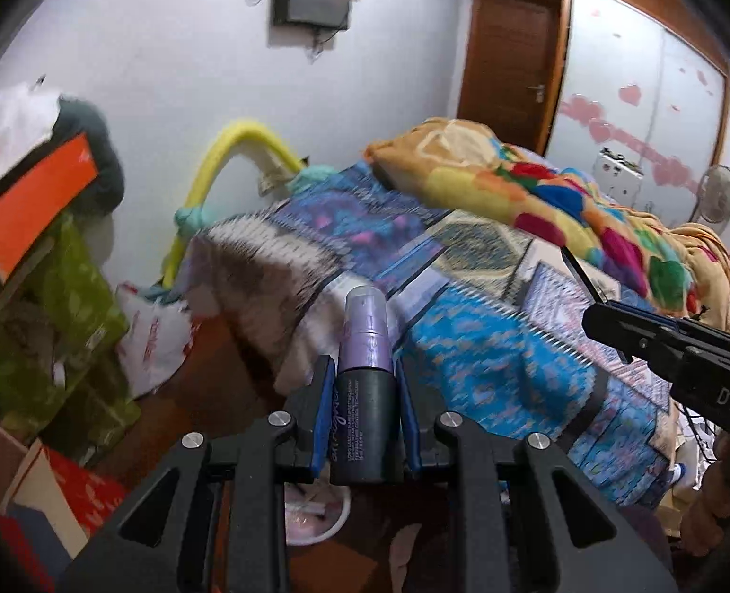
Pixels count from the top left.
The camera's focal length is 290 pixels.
Prompt: From the camera's point of view, which is nearer: the spray bottle at (364, 392) or pixel (465, 169)? Use a full sentence.
Response: Of the two, the spray bottle at (364, 392) and pixel (465, 169), the one nearest the camera is the spray bottle at (364, 392).

Prompt: How far does pixel (246, 181) lie from the point of view of this shot? Use a full sentence.
Response: From the viewpoint of this photo, pixel (246, 181) is 1.081 m away.

Prompt: Is pixel (423, 86) more in the foreground than pixel (327, 384)? Yes or no?
Response: No.

Prompt: Tell me how far it is between the spray bottle at (364, 392) and pixel (423, 86). Use a full sentence.
Response: The Euclidean distance from the spray bottle at (364, 392) to pixel (423, 86) measures 2.510 m.

Prompt: Is pixel (477, 437) located more distant from the camera compared to pixel (430, 303)? Yes or no?
Response: No.

Prompt: What's the as-the-crow-flies distance from pixel (465, 169) to pixel (327, 384)? Use a full sentence.
Response: A straight line from pixel (465, 169) to pixel (327, 384) would be 0.702 m long.

Prompt: What's the camera's distance to pixel (379, 114)? Use a full sentence.
Response: In camera coordinates, pixel (379, 114) has a depth of 1.621 m.

